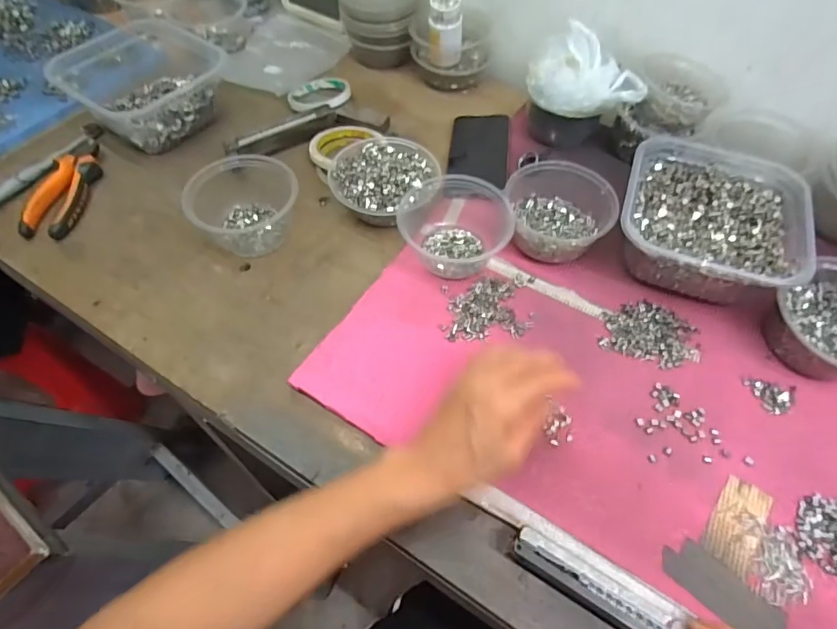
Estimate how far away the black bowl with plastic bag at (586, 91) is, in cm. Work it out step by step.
Edges: (531, 136), (611, 56)
Real size across the line of sight: about 13.9 cm
Size in the image = sqrt((611 - 531)^2 + (136 - 56)^2) = 113 px
Focal length: about 500 px
Distance from the camera = focal length * real size / size in the image = 500 * 13.9 / 113 = 61.5 cm
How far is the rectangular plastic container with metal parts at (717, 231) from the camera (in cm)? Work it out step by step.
Edges: (620, 220), (813, 220)
Real size across the line of sight: about 20.3 cm
Size in the image = 813 - 620 = 193 px
Distance from the camera = focal length * real size / size in the image = 500 * 20.3 / 193 = 52.6 cm
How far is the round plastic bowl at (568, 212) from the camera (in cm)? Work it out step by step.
Edges: (505, 196), (617, 196)
Real size across the line of sight: about 12.0 cm
Size in the image = 617 - 505 = 112 px
Distance from the camera = focal length * real size / size in the image = 500 * 12.0 / 112 = 53.6 cm
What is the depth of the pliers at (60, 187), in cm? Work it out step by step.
Edges: (100, 125), (26, 239)
Real size across the line of sight: about 16.0 cm
Size in the image = sqrt((100 - 26)^2 + (239 - 125)^2) = 136 px
Distance from the camera = focal length * real size / size in the image = 500 * 16.0 / 136 = 58.8 cm
